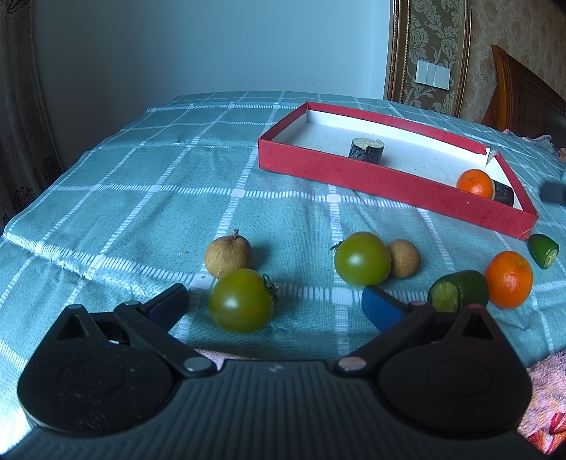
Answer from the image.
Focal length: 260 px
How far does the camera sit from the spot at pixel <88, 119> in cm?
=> 70.9 centimetres
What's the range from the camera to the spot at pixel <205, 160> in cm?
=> 29.9 centimetres
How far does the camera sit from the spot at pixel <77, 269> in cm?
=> 16.3 centimetres
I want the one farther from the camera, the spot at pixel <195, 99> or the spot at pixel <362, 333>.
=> the spot at pixel <195, 99>
